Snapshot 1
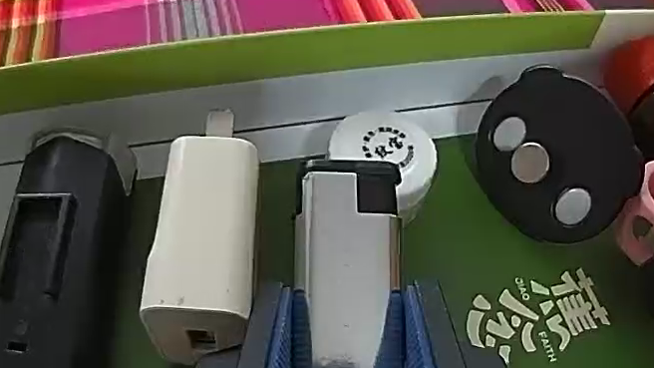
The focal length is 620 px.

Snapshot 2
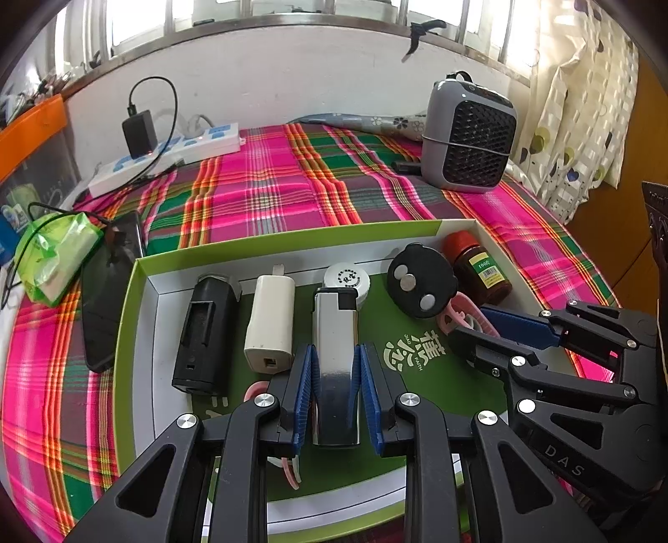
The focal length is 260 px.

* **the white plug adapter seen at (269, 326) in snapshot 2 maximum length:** 1.9 inches.
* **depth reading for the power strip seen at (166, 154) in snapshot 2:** 10.5 inches.
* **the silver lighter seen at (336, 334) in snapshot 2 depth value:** 4.7 inches.
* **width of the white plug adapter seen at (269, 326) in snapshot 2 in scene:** 0.8 inches.
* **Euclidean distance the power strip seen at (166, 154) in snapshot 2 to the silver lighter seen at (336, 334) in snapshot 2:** 13.4 inches.
